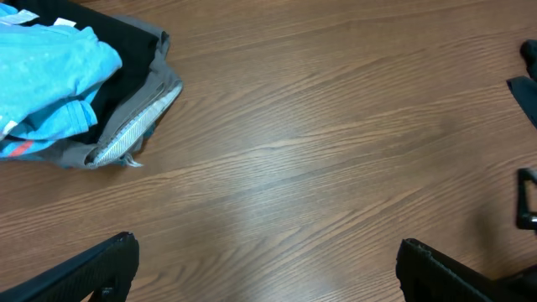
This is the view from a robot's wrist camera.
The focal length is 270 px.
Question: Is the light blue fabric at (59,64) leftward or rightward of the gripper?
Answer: left

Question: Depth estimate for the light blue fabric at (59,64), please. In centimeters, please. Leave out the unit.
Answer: 34.3

